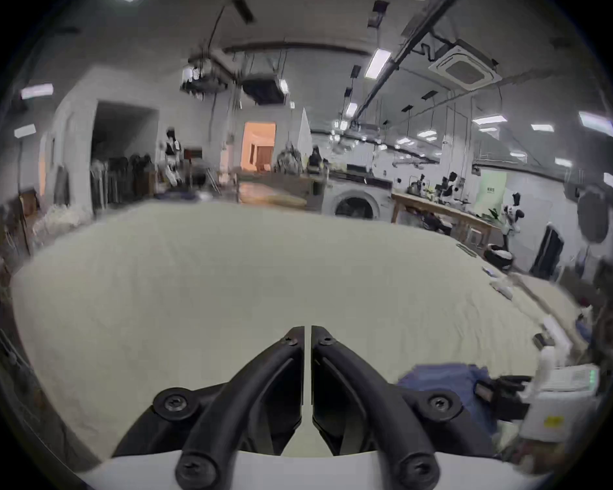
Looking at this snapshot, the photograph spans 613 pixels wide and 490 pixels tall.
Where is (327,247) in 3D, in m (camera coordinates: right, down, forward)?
(0.069, 0.007, 0.609)

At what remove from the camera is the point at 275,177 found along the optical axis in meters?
1.554

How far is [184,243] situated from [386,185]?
153.3cm

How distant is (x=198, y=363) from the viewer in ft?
0.612

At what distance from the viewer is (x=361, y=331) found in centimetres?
29.0

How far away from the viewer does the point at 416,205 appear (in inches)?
59.63

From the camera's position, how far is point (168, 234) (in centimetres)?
48.9

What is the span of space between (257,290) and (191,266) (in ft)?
0.573

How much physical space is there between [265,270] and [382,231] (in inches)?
27.01

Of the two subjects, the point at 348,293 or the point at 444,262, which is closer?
the point at 348,293

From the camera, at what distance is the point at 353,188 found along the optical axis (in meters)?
1.476

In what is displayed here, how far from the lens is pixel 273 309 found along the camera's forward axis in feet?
1.025

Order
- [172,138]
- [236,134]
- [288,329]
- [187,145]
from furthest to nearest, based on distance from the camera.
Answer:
[236,134] → [187,145] → [172,138] → [288,329]

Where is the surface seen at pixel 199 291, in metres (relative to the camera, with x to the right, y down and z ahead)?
(-0.206, 0.089, 0.311)

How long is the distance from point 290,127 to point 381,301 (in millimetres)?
6613

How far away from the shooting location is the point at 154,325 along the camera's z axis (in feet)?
0.685

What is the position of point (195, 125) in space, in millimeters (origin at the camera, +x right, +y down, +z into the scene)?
(-3446, -3730, 4295)

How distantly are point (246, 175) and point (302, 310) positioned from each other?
61.49 inches

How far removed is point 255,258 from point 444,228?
4610 millimetres

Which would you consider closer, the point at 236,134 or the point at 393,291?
the point at 393,291

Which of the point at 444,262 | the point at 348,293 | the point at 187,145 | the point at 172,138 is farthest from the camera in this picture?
the point at 187,145

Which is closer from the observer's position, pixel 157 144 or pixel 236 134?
pixel 157 144

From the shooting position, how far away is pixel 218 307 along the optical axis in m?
0.288
